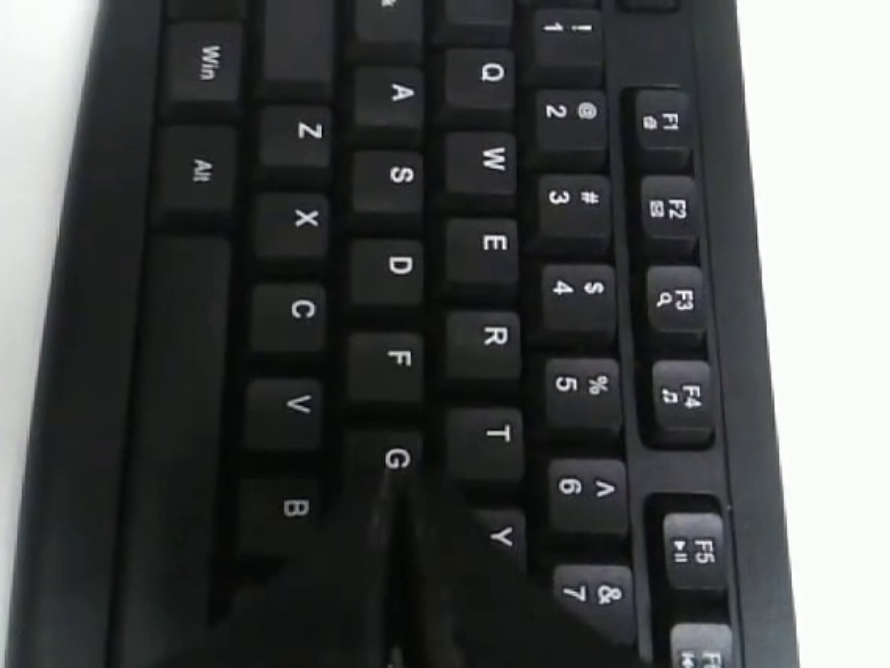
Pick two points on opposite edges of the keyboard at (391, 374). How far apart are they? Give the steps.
Actual size ≈ 14.4 cm
Opposite edges: (39, 374), (768, 374)
Apparent size = 768 − 39 = 729 px
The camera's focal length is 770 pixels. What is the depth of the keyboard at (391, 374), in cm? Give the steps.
Depth = focal length × actual size / apparent size = 770 × 14.4 / 729 = 15.2 cm
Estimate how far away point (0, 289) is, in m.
0.17
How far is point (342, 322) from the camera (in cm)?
15.1
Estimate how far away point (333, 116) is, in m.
0.16
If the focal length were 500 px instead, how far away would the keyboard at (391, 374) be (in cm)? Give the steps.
Depth = focal length × actual size / apparent size = 500 × 14.4 / 729 = 9.9 cm
